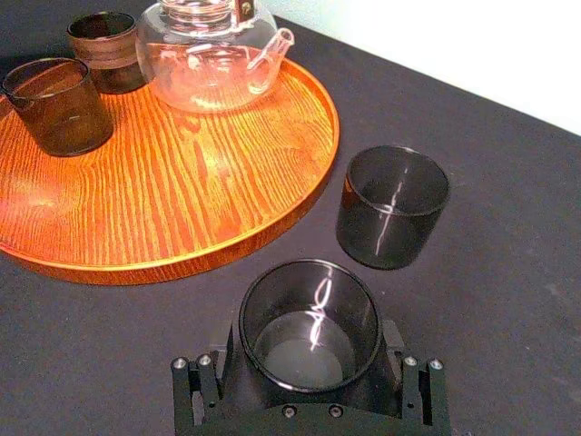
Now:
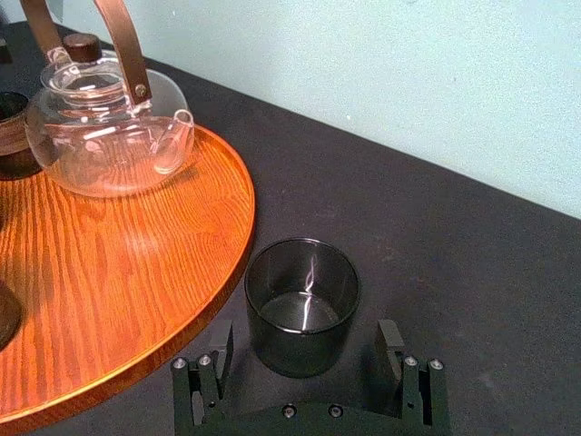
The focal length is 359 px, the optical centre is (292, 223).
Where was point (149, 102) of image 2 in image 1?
[250, 22]
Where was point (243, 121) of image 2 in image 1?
[320, 57]
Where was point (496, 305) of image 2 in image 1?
[566, 232]
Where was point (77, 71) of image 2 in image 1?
out of view
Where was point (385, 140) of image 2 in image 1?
[461, 83]
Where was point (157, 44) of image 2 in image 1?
out of view
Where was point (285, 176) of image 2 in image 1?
[363, 108]
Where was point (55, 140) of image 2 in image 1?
[162, 52]
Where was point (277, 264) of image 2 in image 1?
[367, 170]
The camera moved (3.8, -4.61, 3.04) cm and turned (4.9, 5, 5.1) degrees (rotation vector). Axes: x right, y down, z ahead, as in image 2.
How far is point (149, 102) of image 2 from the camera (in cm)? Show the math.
Same point in image 1: (250, 22)
Lens distortion: small
Corrected for the turn = (250, 22) rotated by (-4.9, -5, -5.1) degrees = (204, 63)
Parallax in x = 204 - 149 = 55 px
Pixels from centre = 204 - 292 = -88 px
Depth = (focal length · move right - pixels from centre · move ahead) / parallax = (359 · 3.8 - (-88) · 3.04) / 55 = (1364.2 - (-267.52)) / 55 = 1631.72 / 55 = 29.7 cm
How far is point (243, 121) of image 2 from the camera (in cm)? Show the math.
Same point in image 1: (320, 57)
Lens distortion: small
Corrected for the turn = (320, 57) rotated by (-4.9, -5, -5.1) degrees = (275, 93)
Parallax in x = 275 - 243 = 32 px
Pixels from centre = 275 - 292 = -17 px
Depth = (focal length · move right - pixels from centre · move ahead) / parallax = (359 · 3.8 - (-17) · 3.04) / 32 = (1364.2 - (-51.68)) / 32 = 1415.88 / 32 = 44.2 cm
